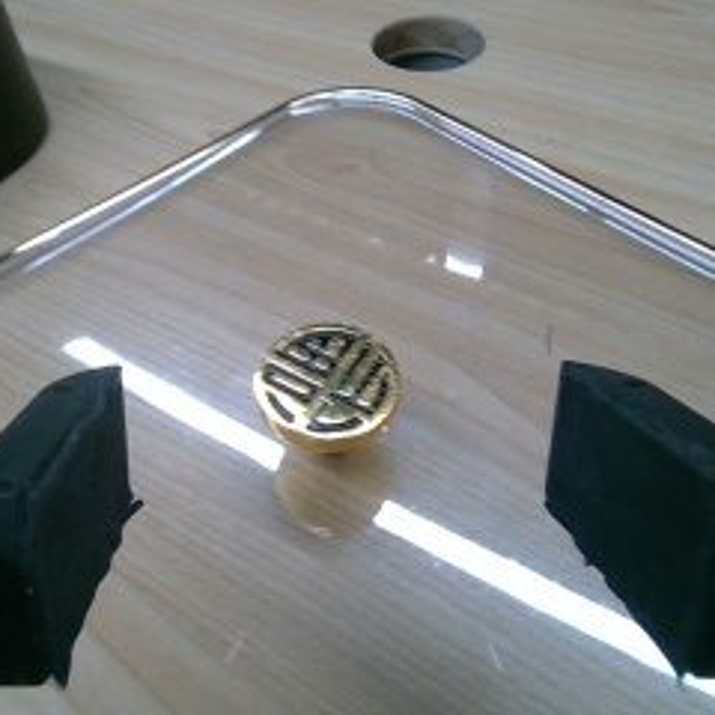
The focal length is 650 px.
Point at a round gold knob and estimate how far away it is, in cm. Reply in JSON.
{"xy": [323, 379], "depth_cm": 15.1}
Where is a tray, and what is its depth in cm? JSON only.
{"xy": [364, 582], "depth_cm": 14.8}
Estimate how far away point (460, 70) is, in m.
0.275
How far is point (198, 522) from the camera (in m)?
0.161
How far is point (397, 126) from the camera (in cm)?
25.3
